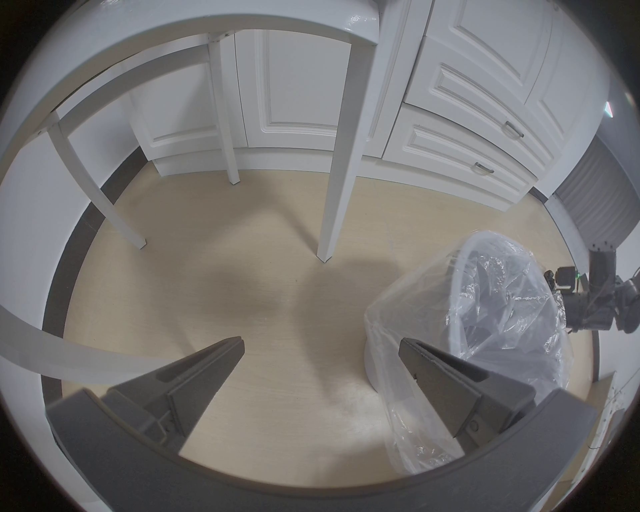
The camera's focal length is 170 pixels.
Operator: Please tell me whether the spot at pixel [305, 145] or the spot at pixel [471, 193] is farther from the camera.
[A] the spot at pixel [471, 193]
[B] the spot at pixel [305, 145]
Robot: A
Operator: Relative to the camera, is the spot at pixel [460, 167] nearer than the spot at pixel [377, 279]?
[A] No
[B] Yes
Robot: A
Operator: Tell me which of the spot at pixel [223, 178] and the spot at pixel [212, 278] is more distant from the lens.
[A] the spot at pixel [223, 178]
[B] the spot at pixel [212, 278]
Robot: A
